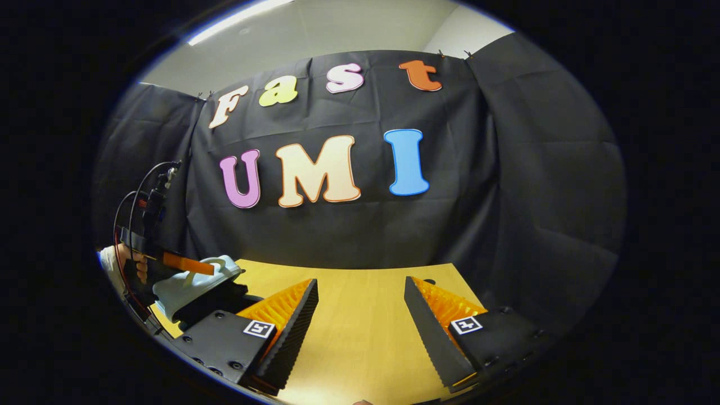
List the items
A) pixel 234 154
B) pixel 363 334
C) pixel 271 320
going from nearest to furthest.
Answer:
pixel 271 320
pixel 363 334
pixel 234 154

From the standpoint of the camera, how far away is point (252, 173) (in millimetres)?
757

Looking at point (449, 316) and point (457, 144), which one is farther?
point (457, 144)

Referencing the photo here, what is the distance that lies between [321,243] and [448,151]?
0.743 m

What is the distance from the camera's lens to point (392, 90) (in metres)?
0.689

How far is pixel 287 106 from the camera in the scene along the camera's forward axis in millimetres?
731

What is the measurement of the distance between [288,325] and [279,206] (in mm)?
785

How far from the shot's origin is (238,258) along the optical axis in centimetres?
84.5

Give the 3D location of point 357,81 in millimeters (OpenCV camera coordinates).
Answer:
(-12, -735, 707)

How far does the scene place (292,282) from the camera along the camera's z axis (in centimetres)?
63.3

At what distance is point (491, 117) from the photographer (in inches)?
24.55

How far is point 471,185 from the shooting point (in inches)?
27.28

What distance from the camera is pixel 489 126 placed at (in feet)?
2.090

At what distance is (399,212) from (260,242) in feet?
2.324

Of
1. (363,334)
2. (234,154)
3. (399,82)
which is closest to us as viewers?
(363,334)

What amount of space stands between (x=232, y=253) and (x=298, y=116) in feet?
3.108

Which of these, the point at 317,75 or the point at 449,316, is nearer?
the point at 449,316

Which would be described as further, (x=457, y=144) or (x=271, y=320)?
(x=457, y=144)

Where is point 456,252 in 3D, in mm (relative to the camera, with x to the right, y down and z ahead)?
(470, 249, 761)

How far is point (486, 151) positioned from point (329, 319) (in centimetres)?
99.4

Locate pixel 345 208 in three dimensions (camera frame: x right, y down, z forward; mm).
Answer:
(-60, 7, 769)

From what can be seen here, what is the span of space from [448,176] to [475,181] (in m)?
0.139

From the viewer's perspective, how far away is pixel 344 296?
21.31 inches
